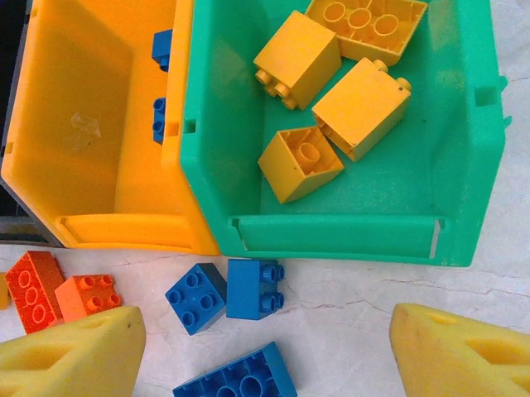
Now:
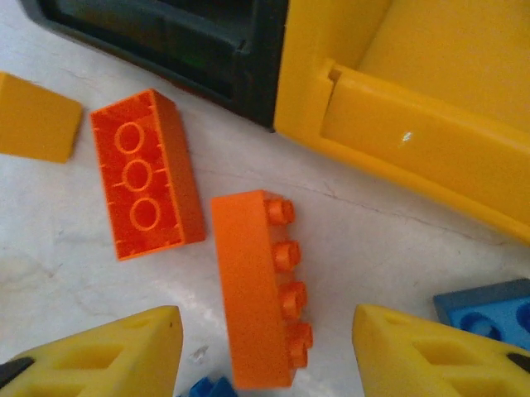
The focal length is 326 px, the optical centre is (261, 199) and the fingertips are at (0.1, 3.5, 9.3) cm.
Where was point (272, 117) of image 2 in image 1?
[62, 242]
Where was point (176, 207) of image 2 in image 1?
[48, 302]
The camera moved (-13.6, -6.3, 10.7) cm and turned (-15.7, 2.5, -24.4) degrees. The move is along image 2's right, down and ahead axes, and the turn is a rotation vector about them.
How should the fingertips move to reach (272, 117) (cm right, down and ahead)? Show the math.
Same point in image 1: (62, 242)
Lens distortion: small
Without the rotation = (62, 242) rotated by (15.7, -2.5, 24.4) degrees = (54, 59)
Shift in x = 54 − 272 = -218 px
Pixels from centre = 54 − 261 = -207 px
Depth = (focal length × move right − pixels from centre × move ahead) ÷ shift = (326 × (-13.6) − (-207) × 10.7) ÷ (-218) = (-4433.6 − (-2214.9)) ÷ (-218) = -2218.7 ÷ (-218) = 10.2 cm
Right of the camera = (x − centre x) × depth ÷ focal length = (272 − 261) × 10.2 ÷ 326 = 0.3 cm
Down from the camera = (y − centre y) × depth ÷ focal length = (117 − 199) × 10.2 ÷ 326 = -2.6 cm
From the fingertips = (right, down, depth) − fingertips = (0.3, -2.6, 10.2) − (0.1, 3.5, 9.3) = (0.2, -6.1, 0.9) cm
Between the fingers? no
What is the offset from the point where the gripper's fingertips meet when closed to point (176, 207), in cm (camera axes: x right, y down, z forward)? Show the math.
Same point in image 1: (48, 302)
Lens distortion: small
Without the rotation = (48, 302) rotated by (15.7, -2.5, 24.4) degrees = (24, 113)
Shift in x = 24 − 176 = -152 px
Pixels from centre = 24 − 261 = -237 px
Depth = (focal length × move right − pixels from centre × move ahead) ÷ shift = (326 × (-13.6) − (-237) × 10.7) ÷ (-152) = (-4433.6 − (-2535.9)) ÷ (-152) = -1897.7 ÷ (-152) = 12.5 cm
Right of the camera = (x − centre x) × depth ÷ focal length = (176 − 261) × 12.5 ÷ 326 = -3.3 cm
Down from the camera = (y − centre y) × depth ÷ focal length = (207 − 199) × 12.5 ÷ 326 = 0.3 cm
From the fingertips = (right, down, depth) − fingertips = (-3.3, 0.3, 12.5) − (0.1, 3.5, 9.3) = (-3.4, -3.2, 3.2) cm
Between the fingers? no
